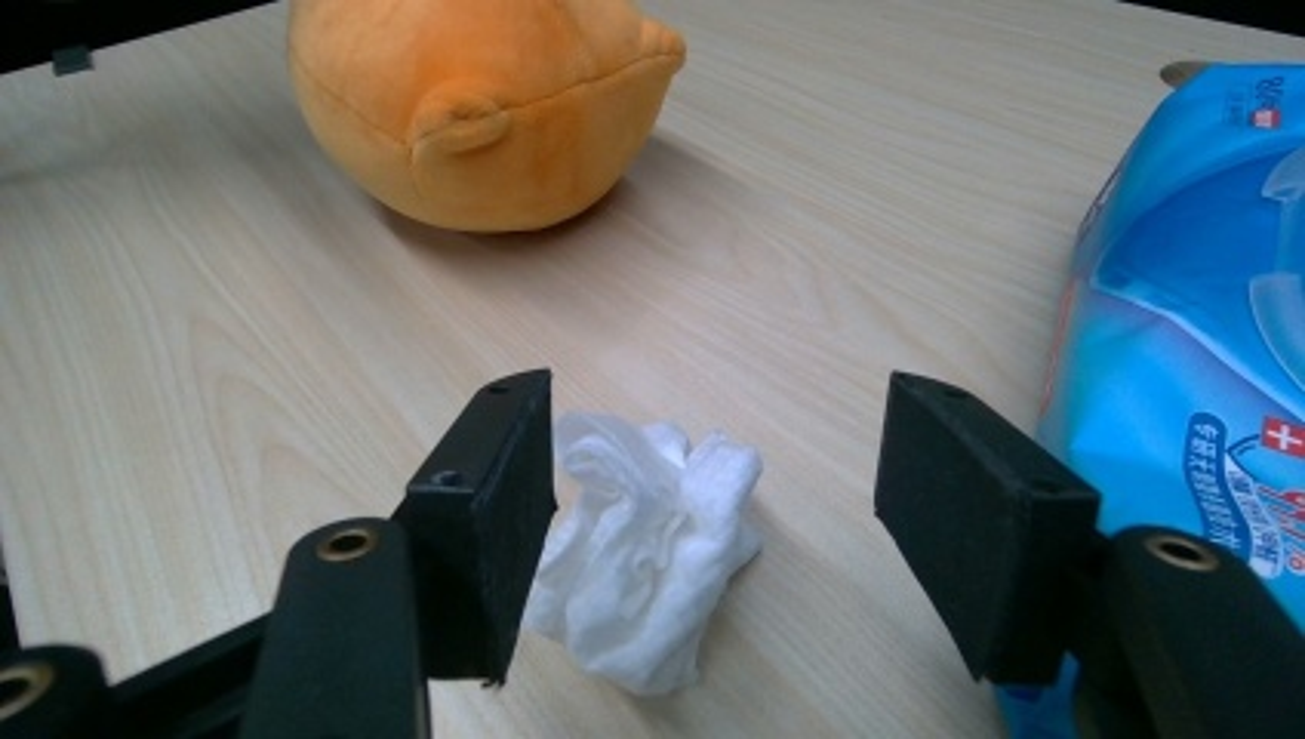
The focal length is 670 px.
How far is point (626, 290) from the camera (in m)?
0.248
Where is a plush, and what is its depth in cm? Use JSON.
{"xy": [481, 100], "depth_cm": 21.0}
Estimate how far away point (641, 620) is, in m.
0.138
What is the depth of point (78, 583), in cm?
17.7
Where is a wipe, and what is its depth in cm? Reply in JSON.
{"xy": [650, 543], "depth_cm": 14.4}
